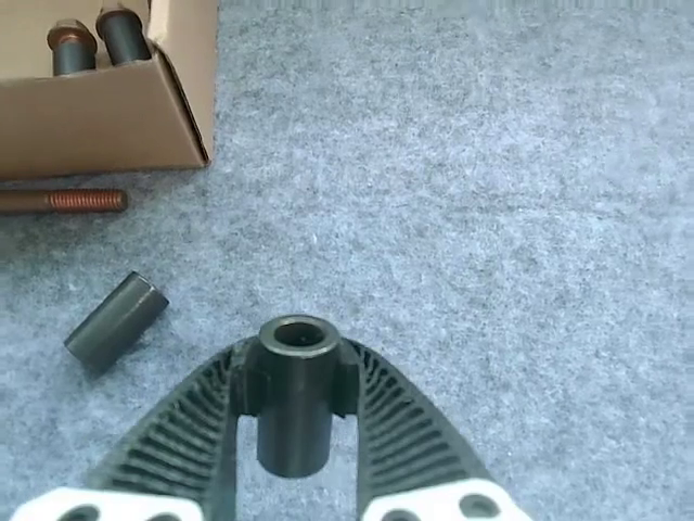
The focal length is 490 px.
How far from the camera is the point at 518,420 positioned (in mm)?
175

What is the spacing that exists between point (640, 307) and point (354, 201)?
0.393 ft

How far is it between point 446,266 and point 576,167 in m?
0.073

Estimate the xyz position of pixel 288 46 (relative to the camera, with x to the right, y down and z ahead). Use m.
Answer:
(-0.031, -0.102, 0.234)

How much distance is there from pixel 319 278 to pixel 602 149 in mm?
135

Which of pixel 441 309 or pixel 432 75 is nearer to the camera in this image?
pixel 441 309

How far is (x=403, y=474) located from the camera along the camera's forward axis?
83 millimetres

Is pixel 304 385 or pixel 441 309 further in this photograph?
pixel 441 309

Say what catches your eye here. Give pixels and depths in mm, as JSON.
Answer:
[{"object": "sleeve", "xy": [294, 419], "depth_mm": 112}]

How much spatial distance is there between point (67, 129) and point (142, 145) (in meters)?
0.026

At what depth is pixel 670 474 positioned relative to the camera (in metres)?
0.166

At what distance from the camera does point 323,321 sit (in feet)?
0.389

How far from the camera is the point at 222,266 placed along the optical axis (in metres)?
0.202

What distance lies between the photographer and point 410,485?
0.266 feet

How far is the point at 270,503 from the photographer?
16.7 cm

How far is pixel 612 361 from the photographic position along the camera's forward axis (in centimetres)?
18.2

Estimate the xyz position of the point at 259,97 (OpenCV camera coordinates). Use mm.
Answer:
(-44, -75, 225)

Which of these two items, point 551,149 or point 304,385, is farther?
point 551,149
